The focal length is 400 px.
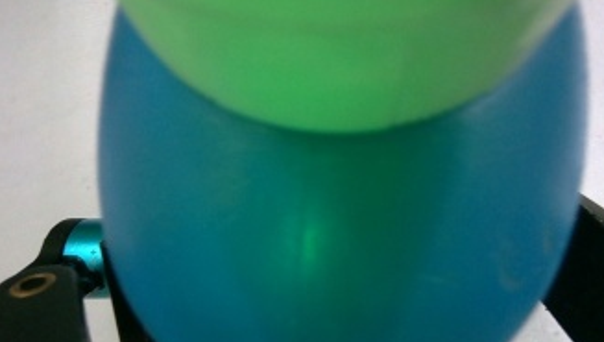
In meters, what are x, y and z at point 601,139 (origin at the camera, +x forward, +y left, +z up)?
(0.201, -0.155, 0.016)

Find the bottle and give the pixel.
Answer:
[338,263]

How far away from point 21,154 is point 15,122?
0.070 ft

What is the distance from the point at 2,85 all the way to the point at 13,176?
2.45 inches

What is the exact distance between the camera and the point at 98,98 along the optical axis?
23.3cm

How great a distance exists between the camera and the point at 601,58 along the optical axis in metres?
0.217

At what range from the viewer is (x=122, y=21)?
248mm

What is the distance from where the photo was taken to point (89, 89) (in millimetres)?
236

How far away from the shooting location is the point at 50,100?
0.777ft

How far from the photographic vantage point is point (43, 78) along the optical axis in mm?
243

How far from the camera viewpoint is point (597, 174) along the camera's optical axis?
195 millimetres

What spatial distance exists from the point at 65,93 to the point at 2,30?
0.234 ft

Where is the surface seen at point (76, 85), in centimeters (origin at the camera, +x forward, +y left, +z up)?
(23.9, 13.3, 5.0)

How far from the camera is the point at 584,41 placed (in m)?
0.222

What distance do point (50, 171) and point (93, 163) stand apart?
24mm
